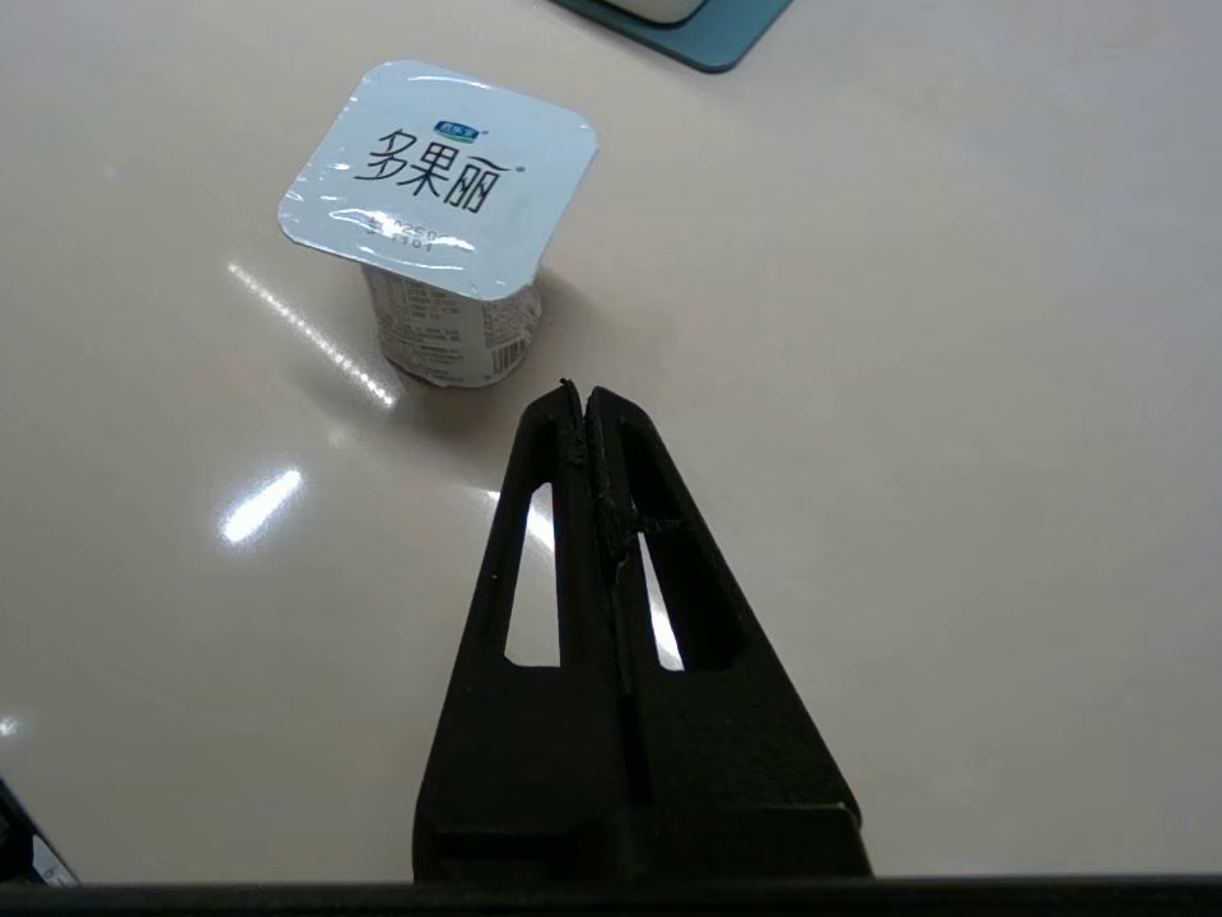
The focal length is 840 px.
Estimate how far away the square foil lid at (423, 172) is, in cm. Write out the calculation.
True span ≈ 6.4 cm
Edges: (323, 139), (560, 219)
Span in the image = √((560 - 323)² + (219 - 139)²) = 250 px
Distance from the camera = focal length · true span / span in the image = 840 · 6.4 / 250 = 21.5 cm
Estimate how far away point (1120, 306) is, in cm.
25.0
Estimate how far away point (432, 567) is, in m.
0.233
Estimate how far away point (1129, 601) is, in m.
0.213
